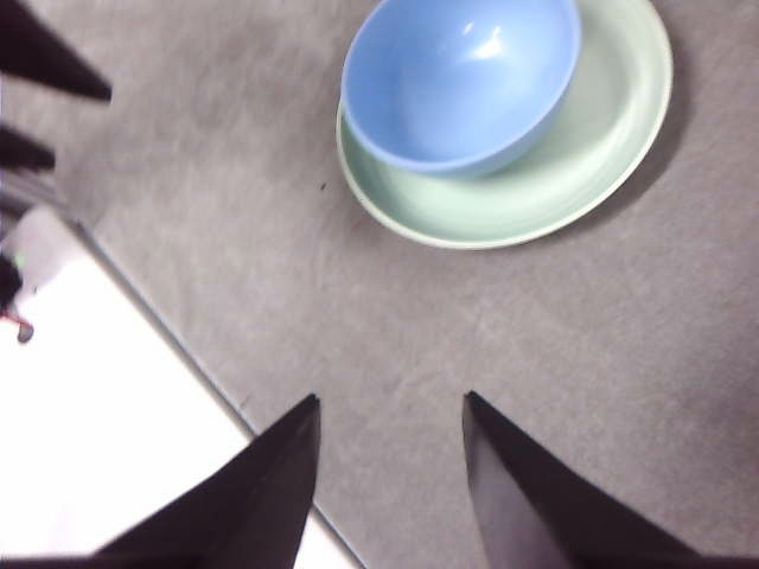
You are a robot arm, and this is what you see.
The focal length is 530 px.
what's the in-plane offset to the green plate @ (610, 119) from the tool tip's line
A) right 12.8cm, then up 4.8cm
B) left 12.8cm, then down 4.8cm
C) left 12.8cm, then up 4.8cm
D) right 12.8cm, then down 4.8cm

A)

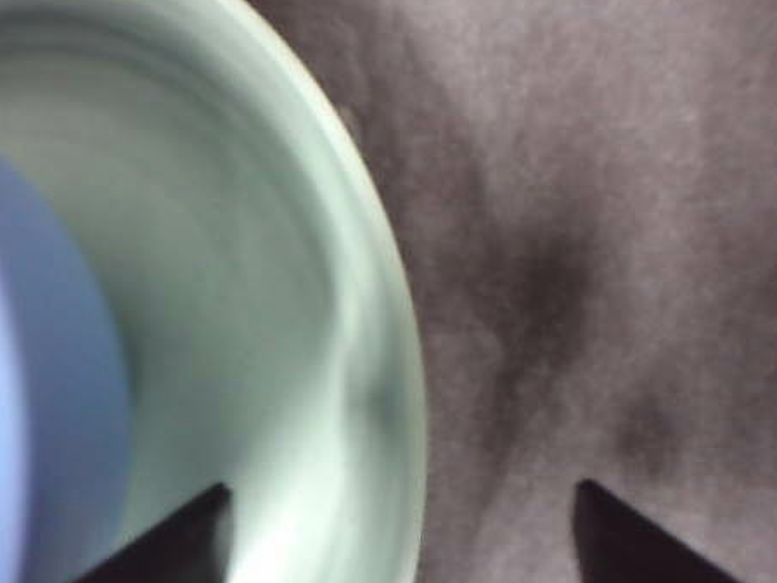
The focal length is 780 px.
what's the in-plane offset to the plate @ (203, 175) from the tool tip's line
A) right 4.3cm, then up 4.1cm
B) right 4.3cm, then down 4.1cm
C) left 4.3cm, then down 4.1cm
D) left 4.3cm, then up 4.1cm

D)

